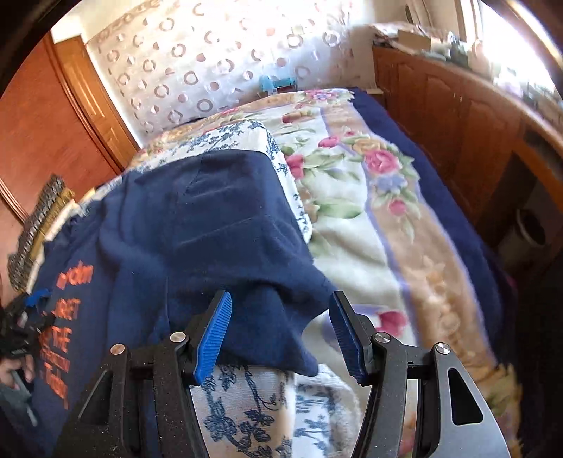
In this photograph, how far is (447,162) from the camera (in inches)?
34.27

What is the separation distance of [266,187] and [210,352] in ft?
0.45

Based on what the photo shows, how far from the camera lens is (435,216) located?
426 mm

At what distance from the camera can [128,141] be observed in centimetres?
162.0

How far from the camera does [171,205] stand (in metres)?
0.19

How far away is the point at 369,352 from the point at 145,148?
1539 millimetres

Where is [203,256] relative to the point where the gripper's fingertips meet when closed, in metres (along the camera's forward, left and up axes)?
(0.019, 0.058, 0.026)

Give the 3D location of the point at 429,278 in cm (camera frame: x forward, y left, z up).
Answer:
(35.4, -28.3, -7.3)

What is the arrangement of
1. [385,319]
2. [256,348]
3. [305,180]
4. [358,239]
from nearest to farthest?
[256,348], [385,319], [358,239], [305,180]

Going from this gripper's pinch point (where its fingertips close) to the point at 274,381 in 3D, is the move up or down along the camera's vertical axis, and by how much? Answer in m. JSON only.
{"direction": "down", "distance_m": 0.044}

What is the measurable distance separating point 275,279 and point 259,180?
0.298 ft

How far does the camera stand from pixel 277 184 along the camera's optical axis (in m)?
0.20

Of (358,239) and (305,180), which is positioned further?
(305,180)

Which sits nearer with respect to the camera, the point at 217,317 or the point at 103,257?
the point at 217,317

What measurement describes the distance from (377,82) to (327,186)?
1.57m

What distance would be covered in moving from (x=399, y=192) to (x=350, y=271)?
0.26 meters

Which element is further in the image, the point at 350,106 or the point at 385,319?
the point at 350,106

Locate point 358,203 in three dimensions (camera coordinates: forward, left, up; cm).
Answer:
(49.3, -17.7, 8.8)

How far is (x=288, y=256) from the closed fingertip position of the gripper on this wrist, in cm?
3.0

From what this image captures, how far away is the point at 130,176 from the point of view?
0.26 metres

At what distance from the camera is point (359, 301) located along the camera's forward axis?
1.183ft

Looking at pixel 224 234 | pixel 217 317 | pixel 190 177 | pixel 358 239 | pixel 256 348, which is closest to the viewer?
pixel 217 317

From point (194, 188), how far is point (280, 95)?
3.775ft

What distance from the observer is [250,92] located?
1545mm

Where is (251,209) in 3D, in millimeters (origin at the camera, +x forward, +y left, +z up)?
(162, 24, 24)

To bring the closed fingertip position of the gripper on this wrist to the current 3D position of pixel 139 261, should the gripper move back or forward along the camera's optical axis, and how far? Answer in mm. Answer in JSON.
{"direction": "forward", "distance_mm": 28}

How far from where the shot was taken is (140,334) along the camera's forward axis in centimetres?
13.0
